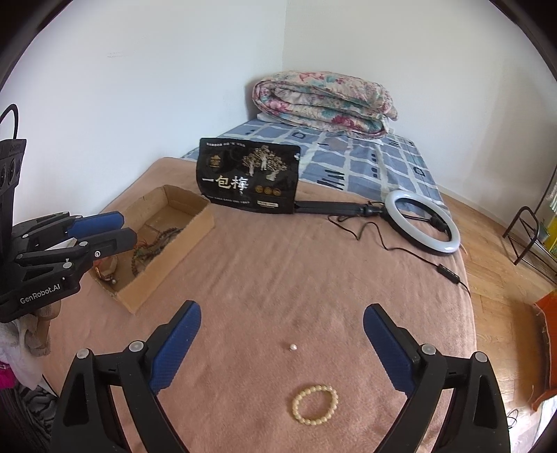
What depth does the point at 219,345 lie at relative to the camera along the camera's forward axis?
27.0 centimetres

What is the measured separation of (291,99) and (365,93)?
14.65 inches

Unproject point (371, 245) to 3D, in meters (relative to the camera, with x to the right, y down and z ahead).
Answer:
(0.194, 0.008, 0.425)

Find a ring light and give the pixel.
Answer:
(423, 223)

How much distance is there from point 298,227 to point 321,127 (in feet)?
2.610

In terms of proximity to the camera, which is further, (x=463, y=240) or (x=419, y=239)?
(x=463, y=240)

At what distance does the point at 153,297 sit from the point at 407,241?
0.537m

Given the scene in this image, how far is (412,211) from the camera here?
54.1cm

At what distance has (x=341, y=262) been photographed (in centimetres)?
38.8

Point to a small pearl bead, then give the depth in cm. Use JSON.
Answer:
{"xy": [293, 347], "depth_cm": 27.1}

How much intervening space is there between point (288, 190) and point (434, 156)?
145.0 cm

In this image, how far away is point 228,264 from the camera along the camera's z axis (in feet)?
1.220

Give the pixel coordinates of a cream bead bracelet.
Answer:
(315, 404)

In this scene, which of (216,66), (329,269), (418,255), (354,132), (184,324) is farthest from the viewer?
(354,132)

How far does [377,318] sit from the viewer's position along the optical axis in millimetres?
93

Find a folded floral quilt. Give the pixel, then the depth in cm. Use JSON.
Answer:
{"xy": [324, 103], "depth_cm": 89.2}

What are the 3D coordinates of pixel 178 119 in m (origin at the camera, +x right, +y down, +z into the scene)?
(-0.376, -0.452, 0.635)

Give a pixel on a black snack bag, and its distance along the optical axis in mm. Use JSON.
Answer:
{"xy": [249, 178], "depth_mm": 452}

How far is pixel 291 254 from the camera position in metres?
0.398

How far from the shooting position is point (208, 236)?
1.370 ft

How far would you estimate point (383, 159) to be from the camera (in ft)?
2.641

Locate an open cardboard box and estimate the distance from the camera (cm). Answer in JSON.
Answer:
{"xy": [195, 227], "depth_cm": 36.9}

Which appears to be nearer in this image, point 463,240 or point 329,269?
point 329,269
